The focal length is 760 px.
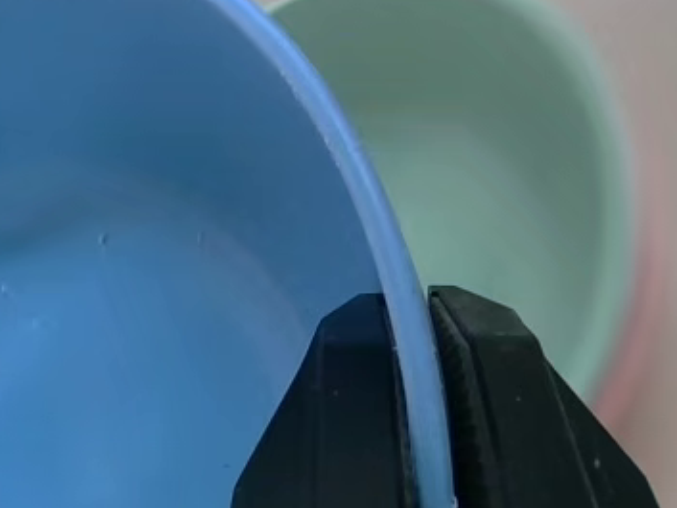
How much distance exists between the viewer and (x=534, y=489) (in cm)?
6.0

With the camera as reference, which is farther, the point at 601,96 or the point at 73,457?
the point at 601,96

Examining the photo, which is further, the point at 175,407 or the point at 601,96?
the point at 601,96

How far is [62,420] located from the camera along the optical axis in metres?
0.134

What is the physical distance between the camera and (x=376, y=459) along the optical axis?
0.205 feet

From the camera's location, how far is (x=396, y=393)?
0.069m

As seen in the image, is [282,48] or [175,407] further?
[175,407]

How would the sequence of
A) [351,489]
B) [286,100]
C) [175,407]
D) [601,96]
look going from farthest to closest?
[601,96]
[175,407]
[286,100]
[351,489]

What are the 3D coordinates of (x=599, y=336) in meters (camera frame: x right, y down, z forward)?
(0.054, 0.017, 0.157)

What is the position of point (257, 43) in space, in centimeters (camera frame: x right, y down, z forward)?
(-0.9, -2.3, 8.0)

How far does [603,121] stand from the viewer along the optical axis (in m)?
0.161

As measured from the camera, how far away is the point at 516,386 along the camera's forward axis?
0.221ft

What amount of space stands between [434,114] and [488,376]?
5.51 inches

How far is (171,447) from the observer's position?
0.406 ft

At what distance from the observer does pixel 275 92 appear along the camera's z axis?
0.084 m

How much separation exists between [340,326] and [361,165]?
1.6 cm

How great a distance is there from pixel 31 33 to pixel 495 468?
9.4 cm

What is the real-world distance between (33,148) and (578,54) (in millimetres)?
115

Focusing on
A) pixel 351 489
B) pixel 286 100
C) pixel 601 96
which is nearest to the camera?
pixel 351 489

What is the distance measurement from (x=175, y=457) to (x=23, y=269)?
0.047 meters

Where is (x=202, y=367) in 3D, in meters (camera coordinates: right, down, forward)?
(-0.022, 0.019, 0.124)

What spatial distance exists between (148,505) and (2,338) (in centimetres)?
4.4

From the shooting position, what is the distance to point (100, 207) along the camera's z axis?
133mm
